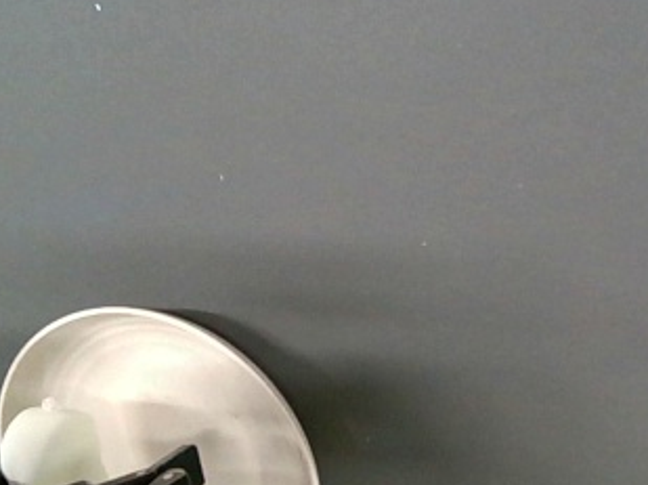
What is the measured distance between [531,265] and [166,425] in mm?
225

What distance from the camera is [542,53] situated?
1.131 ft

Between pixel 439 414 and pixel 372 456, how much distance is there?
0.05 metres

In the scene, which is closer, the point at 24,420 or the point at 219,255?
the point at 219,255

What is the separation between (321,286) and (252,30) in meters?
0.13

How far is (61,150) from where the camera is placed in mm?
451

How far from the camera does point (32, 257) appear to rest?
0.48 m

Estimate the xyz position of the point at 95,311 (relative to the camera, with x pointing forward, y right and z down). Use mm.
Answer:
(441, -117, 37)

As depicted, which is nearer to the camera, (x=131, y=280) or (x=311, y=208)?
(x=311, y=208)

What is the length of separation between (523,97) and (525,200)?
46 millimetres

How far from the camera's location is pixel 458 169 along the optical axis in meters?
0.37

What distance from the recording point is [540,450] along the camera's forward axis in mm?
387

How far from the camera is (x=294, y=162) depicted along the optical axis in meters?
0.40

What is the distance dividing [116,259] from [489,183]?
0.21 metres

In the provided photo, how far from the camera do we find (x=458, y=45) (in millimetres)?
358

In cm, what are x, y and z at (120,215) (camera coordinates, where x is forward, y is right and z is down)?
(44.7, -10.5, -1.3)

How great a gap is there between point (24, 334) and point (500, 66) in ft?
1.03

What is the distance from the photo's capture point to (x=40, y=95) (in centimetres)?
44.7

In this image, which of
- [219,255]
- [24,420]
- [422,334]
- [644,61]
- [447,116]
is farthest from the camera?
[24,420]

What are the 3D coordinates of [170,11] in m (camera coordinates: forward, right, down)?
(0.408, -0.071, -0.109)

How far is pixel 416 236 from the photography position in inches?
15.22

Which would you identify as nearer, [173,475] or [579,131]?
[579,131]

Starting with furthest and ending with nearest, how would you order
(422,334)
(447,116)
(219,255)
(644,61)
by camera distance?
(219,255) → (422,334) → (447,116) → (644,61)
